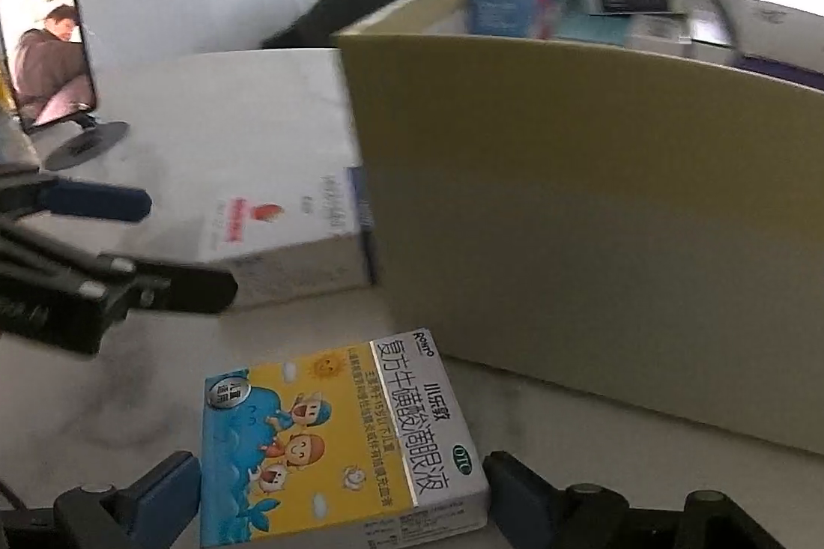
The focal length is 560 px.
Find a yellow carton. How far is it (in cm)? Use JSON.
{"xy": [336, 448], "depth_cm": 13.9}
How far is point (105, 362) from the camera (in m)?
0.239
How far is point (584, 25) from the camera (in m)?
0.239
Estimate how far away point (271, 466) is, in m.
0.137
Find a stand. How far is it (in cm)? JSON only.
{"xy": [89, 145], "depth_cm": 44.8}
